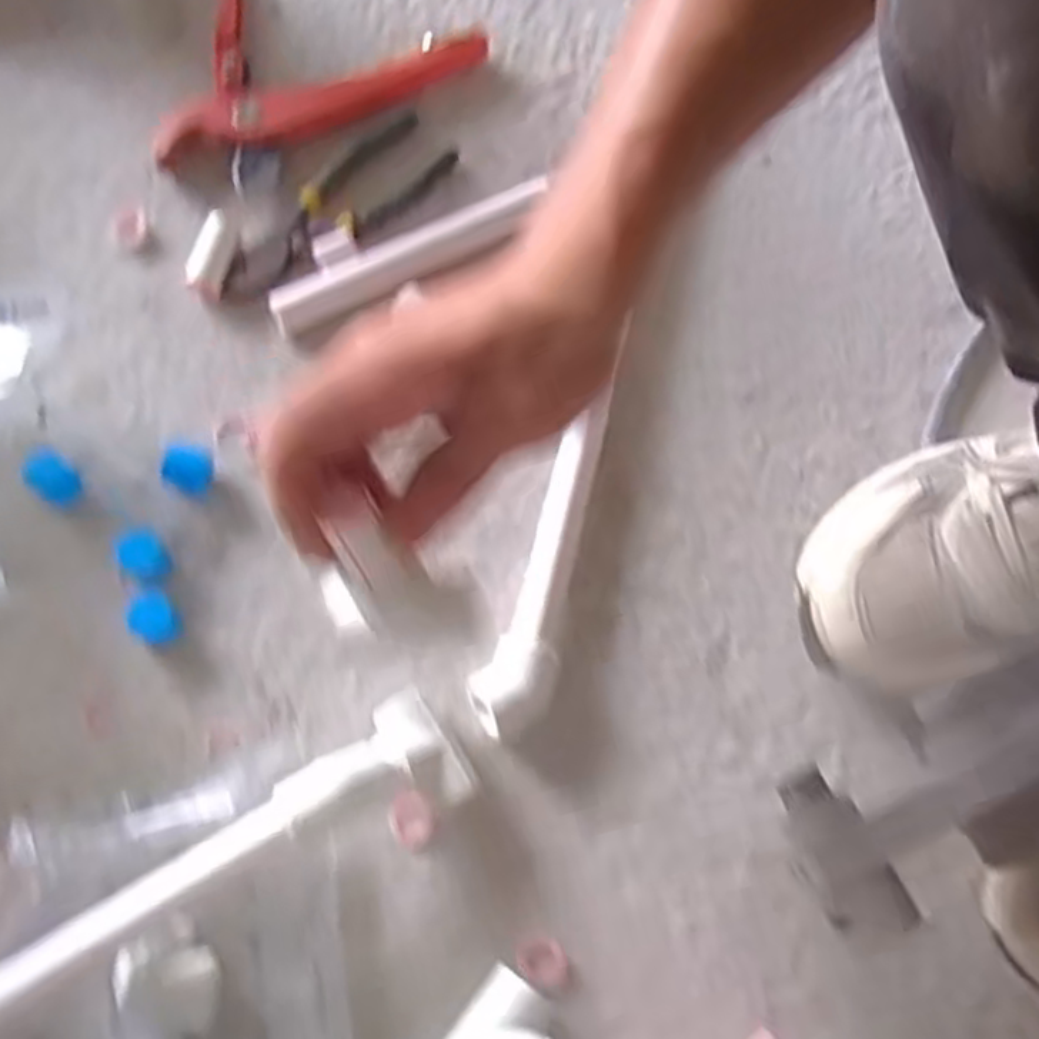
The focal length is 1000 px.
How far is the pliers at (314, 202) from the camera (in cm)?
58.3
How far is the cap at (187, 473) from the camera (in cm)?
51.7
